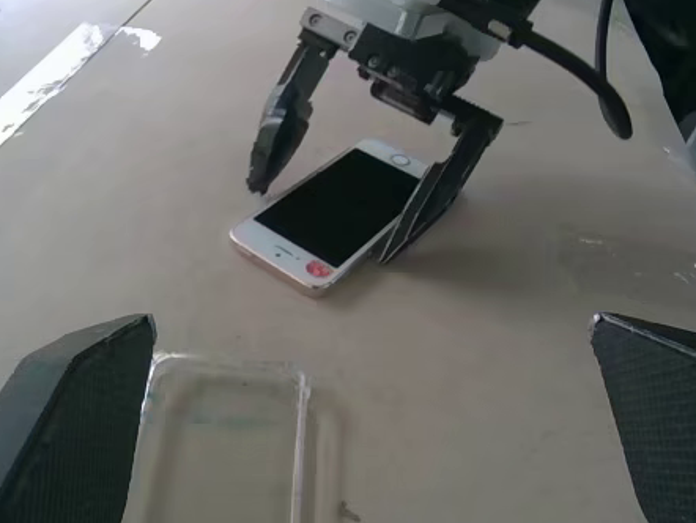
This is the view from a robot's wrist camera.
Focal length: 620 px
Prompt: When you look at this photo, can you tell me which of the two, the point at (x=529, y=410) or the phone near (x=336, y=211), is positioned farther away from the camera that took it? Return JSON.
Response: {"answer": "phone near (x=336, y=211)"}

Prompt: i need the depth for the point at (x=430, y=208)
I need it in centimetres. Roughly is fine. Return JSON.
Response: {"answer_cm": 28}

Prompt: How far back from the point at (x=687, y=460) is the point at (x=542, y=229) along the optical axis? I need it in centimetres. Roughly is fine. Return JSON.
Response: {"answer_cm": 24}

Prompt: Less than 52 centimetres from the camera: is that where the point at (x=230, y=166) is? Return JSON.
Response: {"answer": true}

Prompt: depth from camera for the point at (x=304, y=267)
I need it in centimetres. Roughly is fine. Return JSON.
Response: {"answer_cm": 27}

